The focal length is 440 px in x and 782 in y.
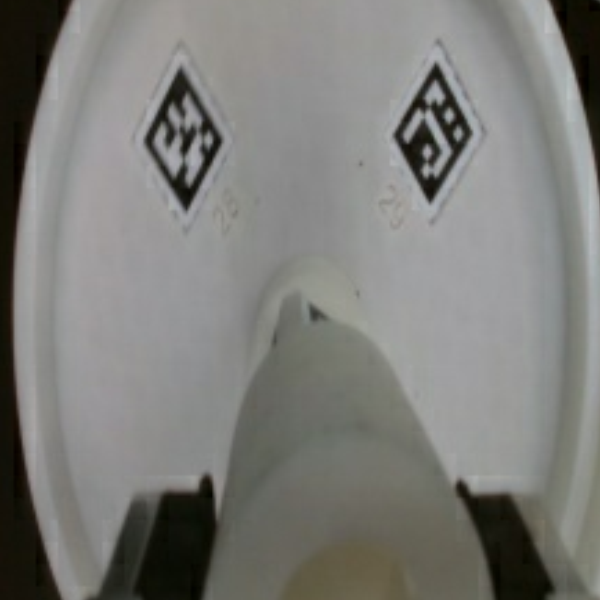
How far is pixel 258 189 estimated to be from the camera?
15.3 cm

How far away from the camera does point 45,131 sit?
0.493 ft

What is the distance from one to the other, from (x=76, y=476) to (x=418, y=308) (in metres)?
0.131

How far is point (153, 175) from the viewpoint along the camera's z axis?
0.153 metres

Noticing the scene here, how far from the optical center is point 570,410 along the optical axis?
0.152 meters

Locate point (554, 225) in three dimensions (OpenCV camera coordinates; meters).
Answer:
(0.087, -0.014, 0.149)

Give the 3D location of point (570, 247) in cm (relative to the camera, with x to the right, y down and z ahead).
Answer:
(9.2, -1.0, 14.7)

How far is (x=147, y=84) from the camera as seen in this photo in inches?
5.91

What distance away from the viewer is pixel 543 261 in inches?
5.96

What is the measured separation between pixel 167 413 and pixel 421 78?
11.2cm

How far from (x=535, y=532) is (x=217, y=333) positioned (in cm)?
10.8

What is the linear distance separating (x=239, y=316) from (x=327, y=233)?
0.118ft

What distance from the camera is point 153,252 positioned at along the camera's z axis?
15.6cm

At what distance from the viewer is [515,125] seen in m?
0.146

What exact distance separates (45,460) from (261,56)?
11.4 centimetres

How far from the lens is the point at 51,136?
15.1 centimetres

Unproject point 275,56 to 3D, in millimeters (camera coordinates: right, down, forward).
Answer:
(-8, -46, 148)
